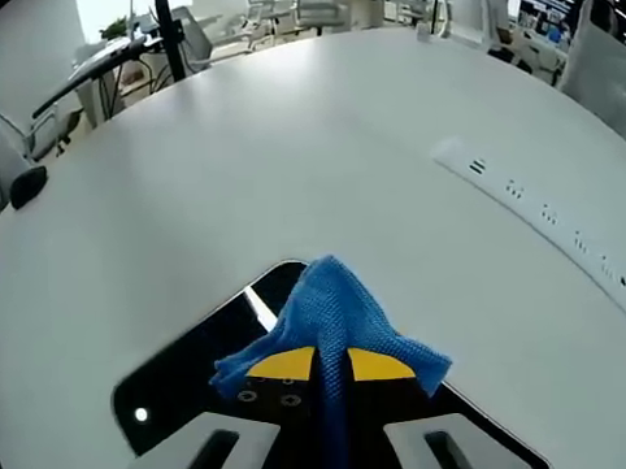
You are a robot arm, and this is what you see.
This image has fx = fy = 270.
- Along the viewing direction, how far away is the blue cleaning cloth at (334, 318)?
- 4.8 in
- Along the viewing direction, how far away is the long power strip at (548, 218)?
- 7.1 in
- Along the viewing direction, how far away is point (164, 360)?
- 5.1 in
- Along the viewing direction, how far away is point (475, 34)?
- 47.5 in
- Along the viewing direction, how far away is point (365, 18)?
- 126.8 in
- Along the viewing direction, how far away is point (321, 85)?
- 13.4 in
